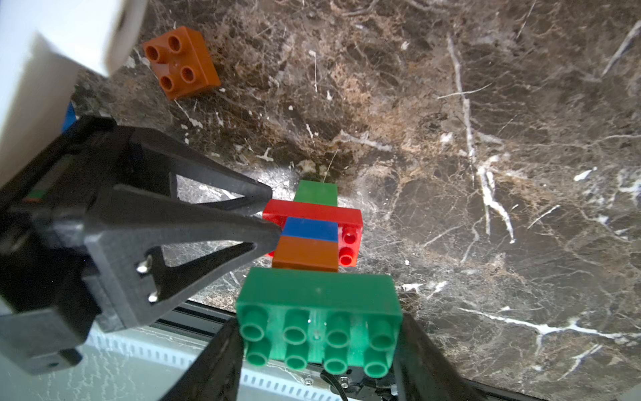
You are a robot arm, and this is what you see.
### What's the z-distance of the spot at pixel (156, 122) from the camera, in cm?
Looks like 17.9 centimetres.

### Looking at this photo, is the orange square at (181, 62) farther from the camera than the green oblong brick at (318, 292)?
yes

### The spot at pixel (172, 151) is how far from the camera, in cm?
Around 12.5 centimetres.

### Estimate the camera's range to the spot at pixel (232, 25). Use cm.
Looks like 14.9 centimetres.

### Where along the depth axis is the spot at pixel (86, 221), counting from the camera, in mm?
Its depth is about 77 millimetres.

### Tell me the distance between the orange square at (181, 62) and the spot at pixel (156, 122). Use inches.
Around 2.4 inches.

